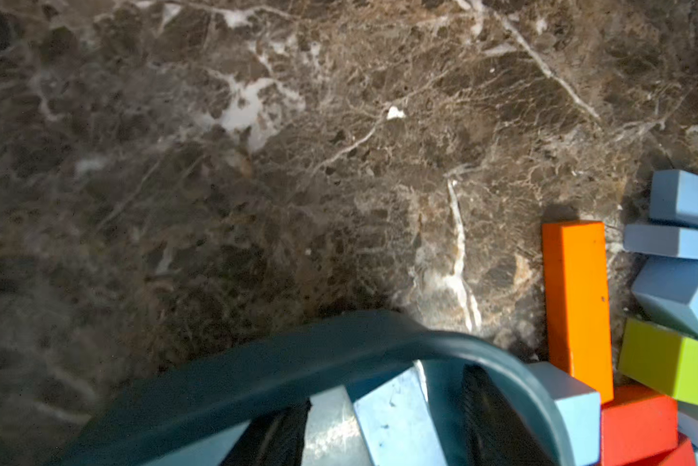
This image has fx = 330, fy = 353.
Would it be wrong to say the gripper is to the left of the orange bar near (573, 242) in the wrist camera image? no
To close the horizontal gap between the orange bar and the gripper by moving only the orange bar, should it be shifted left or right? left
